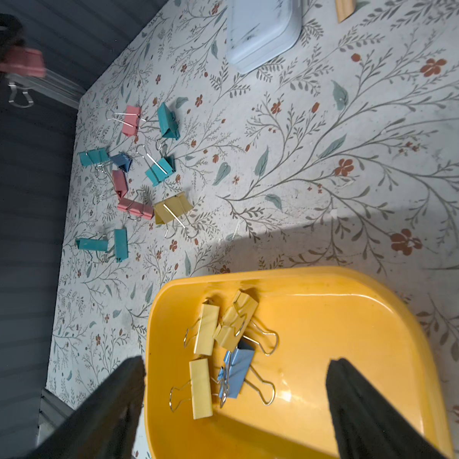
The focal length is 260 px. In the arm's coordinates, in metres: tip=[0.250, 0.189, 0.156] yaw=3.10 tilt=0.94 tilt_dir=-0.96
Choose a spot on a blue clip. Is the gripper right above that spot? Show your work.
Blue clip: pixel (120, 233)
Spot straight below the gripper: (356, 329)
Offset right in the image ≈ -0.382 m
Offset up in the image ≈ 0.116 m
Image right, in the arm's axes = (cos(yaw), sin(yaw)) = (cos(3.10), sin(3.10)) = (-0.999, 0.042)
Image up, in the arm's axes = (-sin(yaw), cos(yaw)) = (-0.042, -0.999)
Move = offset right × image right + offset up × image up = -0.382 × (-0.999, 0.042) + 0.116 × (-0.042, -0.999) = (0.377, -0.132) m
Goal = tip + move = (0.250, 0.189) + (0.377, -0.132) = (0.627, 0.057) m
Length of the move = √(0.377² + (-0.132)²) = 0.399 m
Lined up (within 0.02 m)? 0.399 ≥ 0.02, so no
